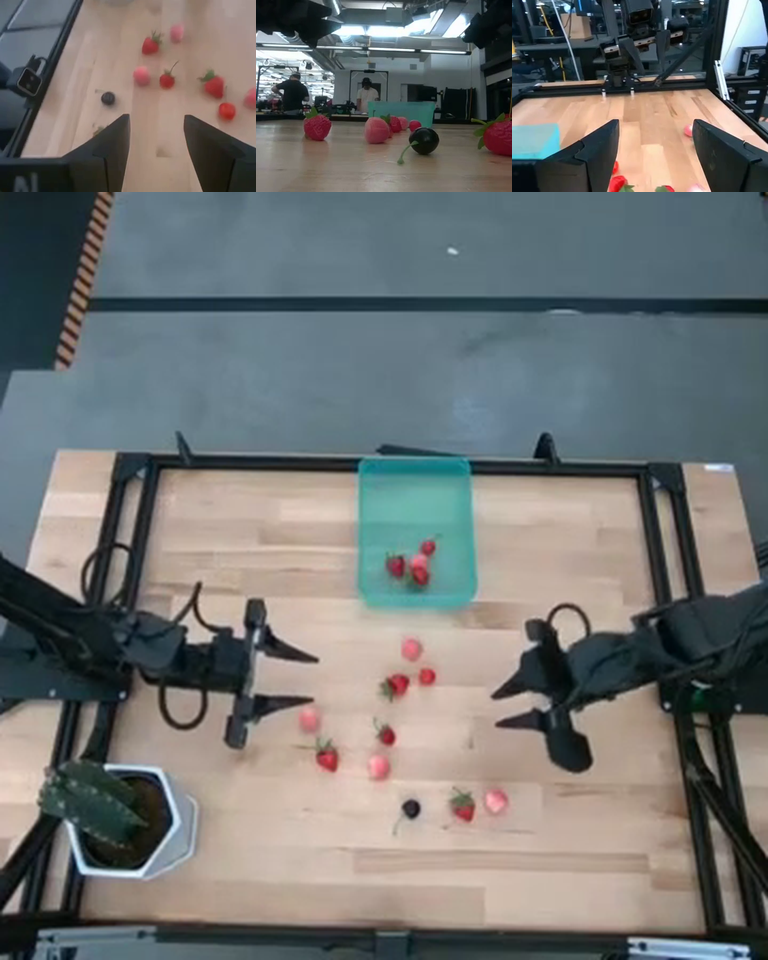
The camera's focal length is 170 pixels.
Q: Would the tool's pointing direction hit within 1 in of the strawberries near (167, 80)?
A: nope
Q: Along the tool's pointing axis, how far past the tip is the strawberries near (167, 80)?
A: about 7.8 in
Q: What's the approach distance from the fingertips to the berry near (108, 98)?
A: about 7.3 in
Q: Figure out whether the berry near (108, 98) lies left or right of the hand.
A: left
